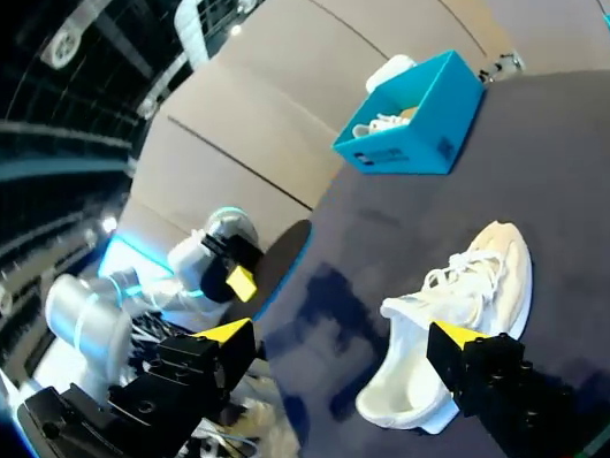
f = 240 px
Figure out whether the shoe at column 464, row 299 or the spot at column 294, row 311 is nearer the camera. Answer in JSON.
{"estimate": "shoe at column 464, row 299"}

What's the z-distance of the spot at column 530, row 292 from the camera? Use cm. Roughly is fine. Answer in JSON.
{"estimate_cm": 18}

Depth estimate for the spot at column 449, row 152, please. Use cm. Roughly is fine. Answer in JSON.
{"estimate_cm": 41}

how far between the shoe at column 464, row 299 and the spot at column 294, row 311
Use cm. Roughly is fine. Answer in JSON.
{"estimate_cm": 56}

How far does the camera sit from the spot at column 300, row 43? Use cm. Roughly is fine. Answer in JSON.
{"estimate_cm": 148}

What's the camera's distance to the spot at column 303, row 100? Use cm. Roughly is fine. Answer in JSON.
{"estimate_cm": 171}

Estimate depth: the spot at column 226, row 195. Use cm. Roughly is fine. Answer in JSON.
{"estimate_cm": 170}

Measure how far the spot at column 449, row 152 and the spot at column 226, row 195 are from each other. Use cm. Roughly is fine. Answer in JSON.
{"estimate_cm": 155}

